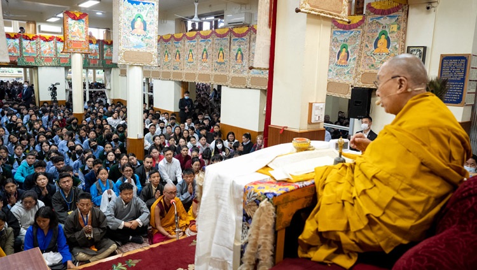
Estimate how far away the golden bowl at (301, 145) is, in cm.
243.2
